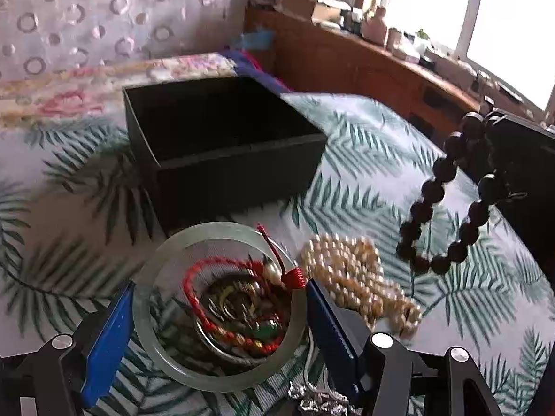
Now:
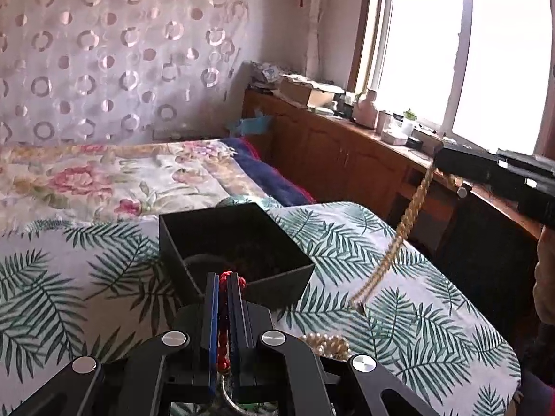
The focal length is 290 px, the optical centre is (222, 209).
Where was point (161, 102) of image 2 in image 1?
[156, 23]
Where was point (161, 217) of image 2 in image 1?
[125, 93]
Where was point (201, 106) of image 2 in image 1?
[199, 24]
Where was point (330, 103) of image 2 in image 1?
[336, 18]
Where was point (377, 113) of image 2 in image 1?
[387, 30]
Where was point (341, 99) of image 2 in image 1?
[348, 15]
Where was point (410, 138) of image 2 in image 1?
[422, 57]
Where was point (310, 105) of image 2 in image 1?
[315, 19]
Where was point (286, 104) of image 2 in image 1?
[289, 18]
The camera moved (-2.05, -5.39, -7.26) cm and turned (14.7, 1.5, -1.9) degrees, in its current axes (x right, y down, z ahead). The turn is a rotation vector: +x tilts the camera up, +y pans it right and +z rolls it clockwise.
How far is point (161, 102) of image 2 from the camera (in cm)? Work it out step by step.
Match in image 1: (156, 23)
Lens distortion: too large to triangulate
Depth ≈ 202.0 cm
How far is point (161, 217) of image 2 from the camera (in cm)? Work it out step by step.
Match in image 1: (125, 93)
Lens distortion: too large to triangulate
Depth ≈ 31.3 cm
